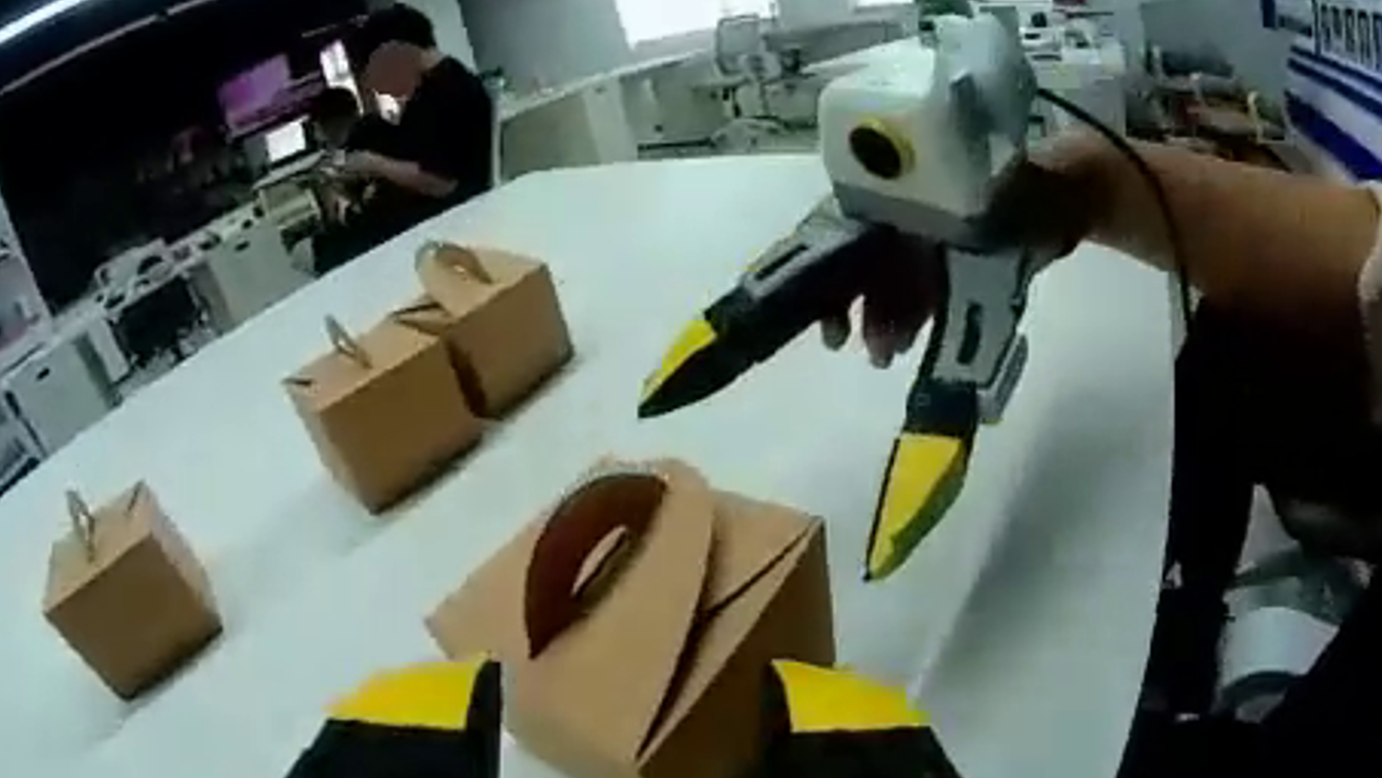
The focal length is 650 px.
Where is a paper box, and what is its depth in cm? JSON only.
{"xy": [385, 410], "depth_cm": 39.4}
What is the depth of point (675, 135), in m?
4.899
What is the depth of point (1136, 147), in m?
0.217
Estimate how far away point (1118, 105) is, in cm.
202.3
